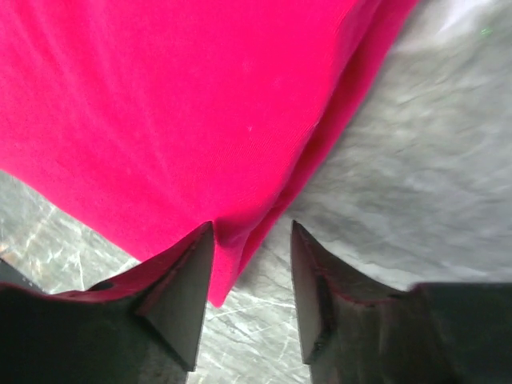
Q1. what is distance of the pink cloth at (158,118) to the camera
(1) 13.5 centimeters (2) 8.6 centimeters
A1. 1

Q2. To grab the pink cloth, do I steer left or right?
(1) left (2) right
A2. 1

